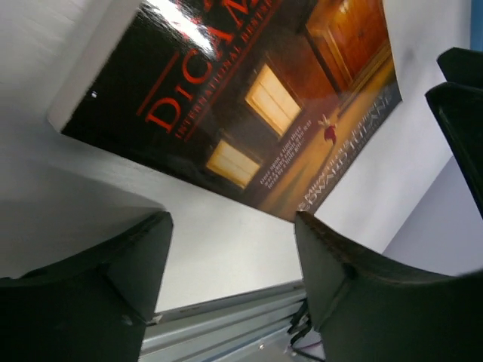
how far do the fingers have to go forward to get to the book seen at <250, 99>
1.5 inches
